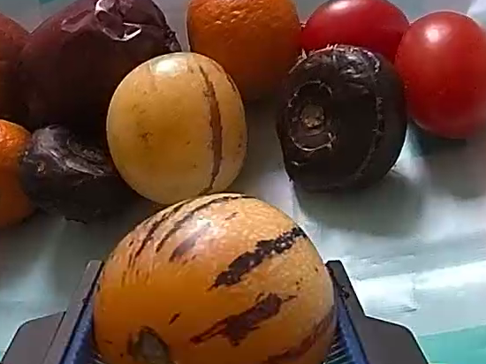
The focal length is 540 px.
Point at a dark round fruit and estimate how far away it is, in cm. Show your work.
Position in the image: (338, 117)
Edges: (331, 46), (351, 191)
Apparent span = sqrt((351 - 331)^2 + (191 - 46)^2) = 146 px
Actual span: about 4.1 cm
Depth = focal length * actual span / apparent span = 540 * 4.1 / 146 = 15.2 cm
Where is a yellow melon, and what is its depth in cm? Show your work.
Position in the image: (178, 125)
Edges: (108, 144), (244, 111)
Apparent span = sqrt((244 - 108)^2 + (144 - 111)^2) = 140 px
Actual span: about 4.2 cm
Depth = focal length * actual span / apparent span = 540 * 4.2 / 140 = 16.2 cm
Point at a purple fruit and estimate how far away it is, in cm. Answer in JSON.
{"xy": [97, 51], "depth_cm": 17.8}
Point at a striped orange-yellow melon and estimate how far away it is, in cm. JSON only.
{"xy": [216, 307], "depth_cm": 8.5}
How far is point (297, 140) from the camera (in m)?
0.157
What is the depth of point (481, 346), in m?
0.112
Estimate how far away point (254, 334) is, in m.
0.085
